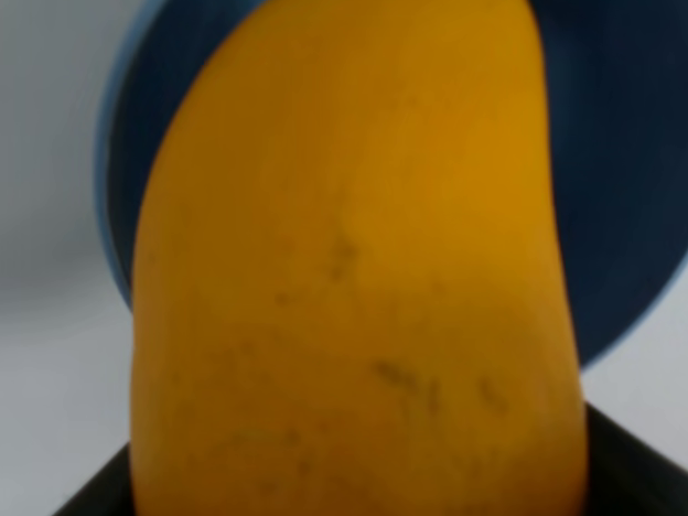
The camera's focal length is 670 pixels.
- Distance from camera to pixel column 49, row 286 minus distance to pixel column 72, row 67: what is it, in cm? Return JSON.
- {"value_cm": 2.2}
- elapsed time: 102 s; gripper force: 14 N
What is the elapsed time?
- 102 s
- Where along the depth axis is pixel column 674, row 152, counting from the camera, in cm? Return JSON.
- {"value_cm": 13.5}
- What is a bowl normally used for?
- A bowl is normally used for holding or serving food.
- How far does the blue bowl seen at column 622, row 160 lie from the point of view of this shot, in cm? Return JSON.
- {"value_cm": 14.6}
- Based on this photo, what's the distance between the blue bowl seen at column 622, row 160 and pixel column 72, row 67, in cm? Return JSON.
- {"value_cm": 11.8}
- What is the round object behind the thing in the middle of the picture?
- A dark blue bowl
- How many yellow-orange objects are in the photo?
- There is one yellow-orange object.
